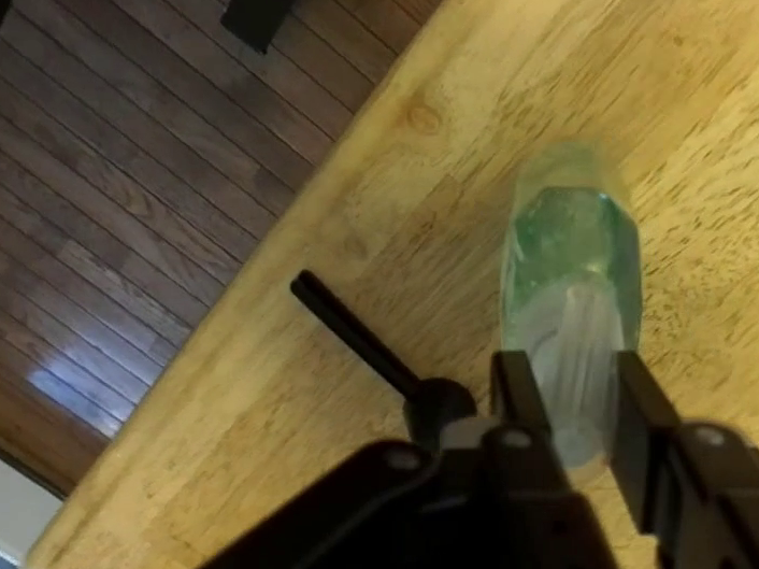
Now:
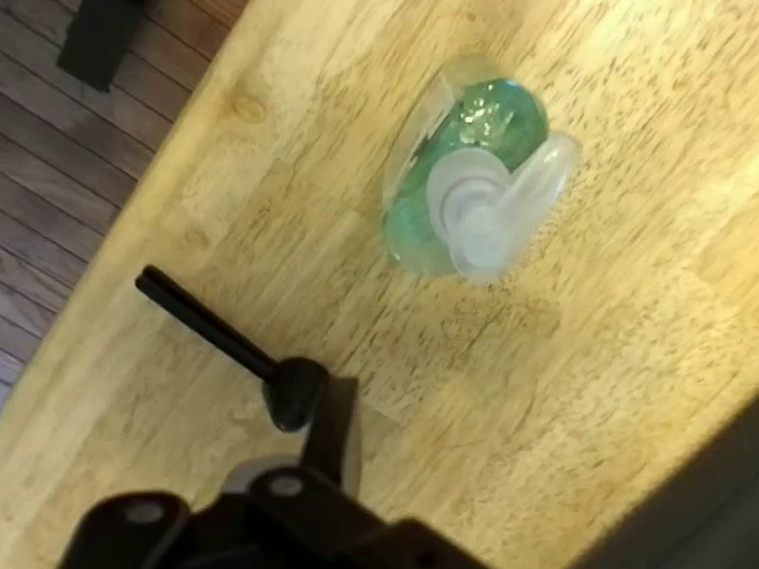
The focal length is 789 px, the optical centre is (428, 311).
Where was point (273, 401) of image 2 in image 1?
[413, 419]
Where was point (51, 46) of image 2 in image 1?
[216, 3]
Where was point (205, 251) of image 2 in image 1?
[362, 261]
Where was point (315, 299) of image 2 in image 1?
[468, 321]
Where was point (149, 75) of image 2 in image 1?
[305, 37]
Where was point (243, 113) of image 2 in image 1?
[417, 124]
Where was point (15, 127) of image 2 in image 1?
[176, 80]
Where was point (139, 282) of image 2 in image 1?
[294, 285]
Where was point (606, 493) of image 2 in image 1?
hidden
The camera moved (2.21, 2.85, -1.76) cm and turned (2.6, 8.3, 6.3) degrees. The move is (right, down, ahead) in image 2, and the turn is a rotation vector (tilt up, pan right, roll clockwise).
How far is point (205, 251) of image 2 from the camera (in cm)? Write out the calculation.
Match in image 1: (362, 261)
Lens distortion: small
Without the rotation = (362, 261) rotated by (-2.6, -8.3, -6.3) degrees = (242, 310)
Parallax in y = 310 - 251 = 59 px
Pixels from centre = 310 - 311 = -1 px
Depth = (focal length × move down - pixels from centre × move ahead) / parallax = (789 × 2.85 - (-1) × (-1.76)) / 59 = (2248.65 - 1.76) / 59 = 2246.89 / 59 = 38.1 cm
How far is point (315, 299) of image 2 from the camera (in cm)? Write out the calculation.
Match in image 1: (468, 321)
Lens distortion: small
Without the rotation = (468, 321) rotated by (-2.6, -8.3, -6.3) degrees = (356, 359)
Parallax in y = 359 - 299 = 60 px
Pixels from centre = 359 - 311 = 48 px
Depth = (focal length × move down - pixels from centre × move ahead) / parallax = (789 × 2.85 - 48 × (-1.76)) / 60 = (2248.65 - (-84.48)) / 60 = 2333.13 / 60 = 38.9 cm
